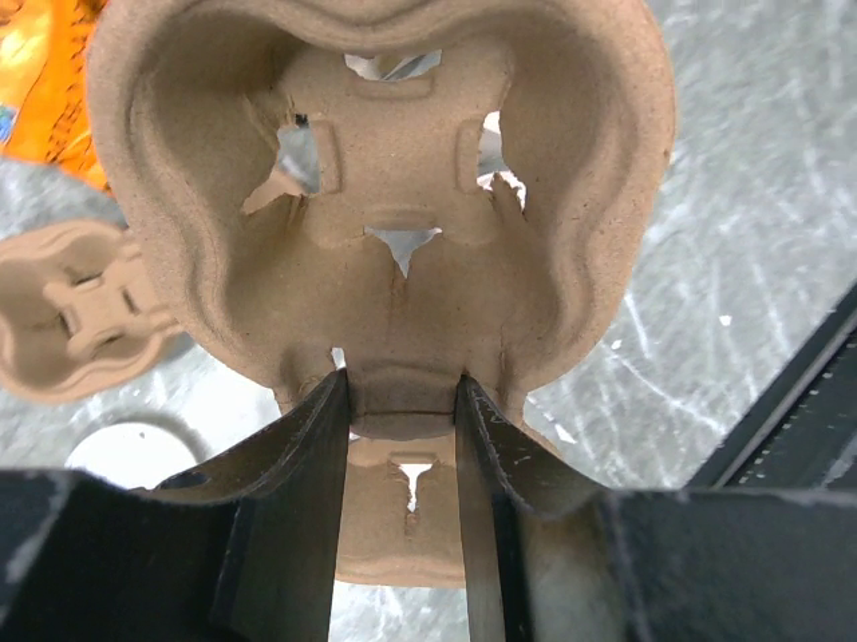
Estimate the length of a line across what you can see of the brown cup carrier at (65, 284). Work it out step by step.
Real size ≈ 11.1 cm
Edge pixels: (47, 227), (101, 390)
Apparent size = sqrt((101 - 47)^2 + (390 - 227)^2) = 172 px
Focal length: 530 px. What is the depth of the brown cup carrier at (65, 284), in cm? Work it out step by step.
Depth = focal length * real size / apparent size = 530 * 11.1 / 172 = 34.2 cm
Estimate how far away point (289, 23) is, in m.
0.086
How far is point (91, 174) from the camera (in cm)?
34.4
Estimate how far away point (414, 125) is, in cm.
12.2
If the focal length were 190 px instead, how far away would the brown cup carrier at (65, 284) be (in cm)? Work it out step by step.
Depth = focal length * real size / apparent size = 190 * 11.1 / 172 = 12.3 cm
